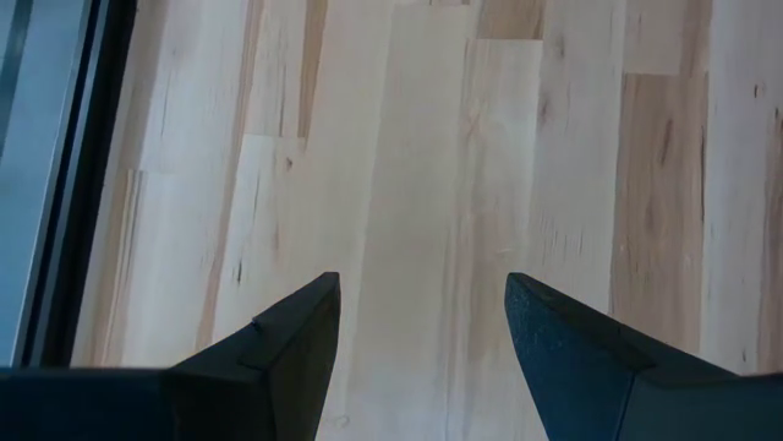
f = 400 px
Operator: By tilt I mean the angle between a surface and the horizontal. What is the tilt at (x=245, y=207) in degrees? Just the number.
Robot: 0
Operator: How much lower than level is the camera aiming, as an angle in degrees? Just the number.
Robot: 79
